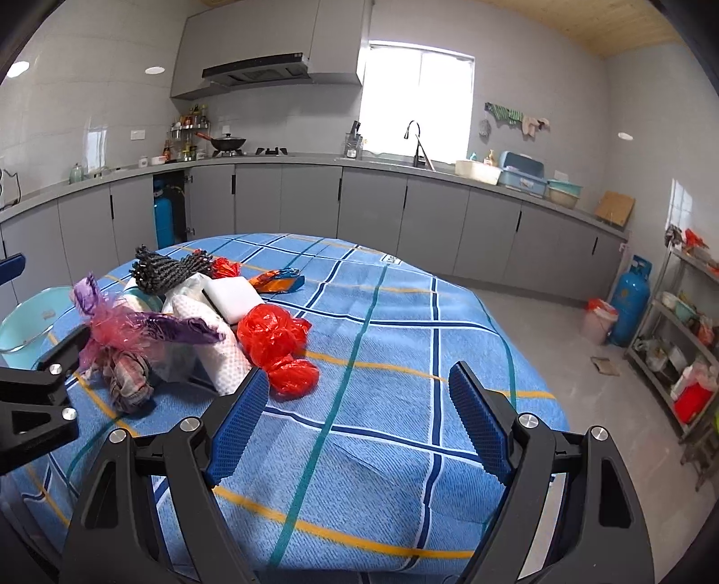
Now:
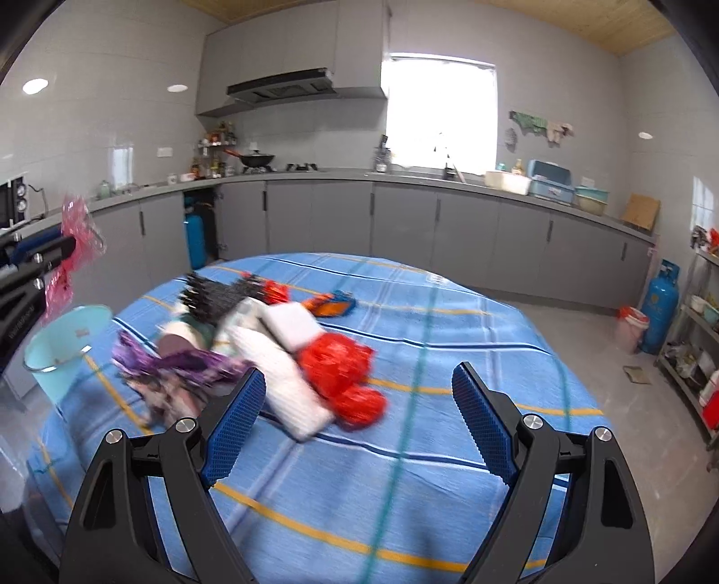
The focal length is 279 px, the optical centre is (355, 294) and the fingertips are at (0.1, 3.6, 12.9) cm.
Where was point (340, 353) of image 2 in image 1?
[272, 322]
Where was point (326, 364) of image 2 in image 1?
[258, 333]
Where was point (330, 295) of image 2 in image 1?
[276, 272]
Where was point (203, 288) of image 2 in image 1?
[151, 262]
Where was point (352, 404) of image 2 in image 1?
[283, 374]
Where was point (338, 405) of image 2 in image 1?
[268, 374]
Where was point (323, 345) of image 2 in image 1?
[258, 315]
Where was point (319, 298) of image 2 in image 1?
[267, 274]
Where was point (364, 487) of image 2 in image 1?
[287, 456]
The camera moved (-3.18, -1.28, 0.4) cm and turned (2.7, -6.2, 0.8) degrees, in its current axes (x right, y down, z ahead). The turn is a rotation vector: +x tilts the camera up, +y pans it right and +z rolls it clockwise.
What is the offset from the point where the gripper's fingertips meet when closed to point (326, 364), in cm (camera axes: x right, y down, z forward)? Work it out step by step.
In image 1: (258, 333)
Lens distortion: too large to triangulate
Estimated depth ~ 21.4 cm
Right of the camera ~ -2.3 cm
Down from the camera ~ 5.5 cm
Offset = (right, down, depth) - fingertips = (-2.3, 5.5, 21.4) - (0.1, 3.6, 12.9) = (-2.4, 1.9, 8.5) cm
Is that point where the fingertips would close? no
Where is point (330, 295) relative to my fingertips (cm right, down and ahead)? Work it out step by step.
In image 1: (276, 272)
Lens distortion: too large to triangulate
Estimated depth ~ 37.7 cm
Right of the camera = (x - centre x) * depth / focal length = (330 - 355) * 37.7 / 279 = -3.4 cm
Down from the camera = (y - centre y) * depth / focal length = (295 - 294) * 37.7 / 279 = 0.1 cm
Offset = (right, down, depth) - fingertips = (-3.4, 0.1, 37.7) - (0.1, 3.6, 12.9) = (-3.5, -3.5, 24.8) cm
Is that point where the fingertips would close? no
